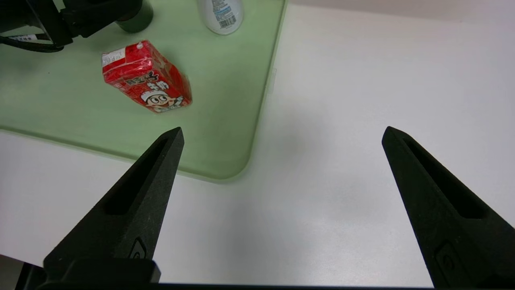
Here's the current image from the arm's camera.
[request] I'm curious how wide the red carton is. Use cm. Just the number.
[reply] 5.3
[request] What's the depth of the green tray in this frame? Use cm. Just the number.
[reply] 32.9
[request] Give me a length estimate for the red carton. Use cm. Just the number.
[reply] 8.5
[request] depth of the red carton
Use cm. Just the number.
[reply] 22.7
